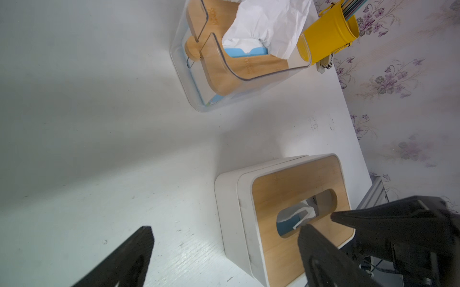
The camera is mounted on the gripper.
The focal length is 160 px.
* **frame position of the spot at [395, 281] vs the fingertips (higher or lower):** Lower
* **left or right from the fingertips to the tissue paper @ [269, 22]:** Right
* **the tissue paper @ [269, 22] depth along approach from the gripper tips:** 21.9 cm
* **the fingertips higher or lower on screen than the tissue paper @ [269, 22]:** Lower
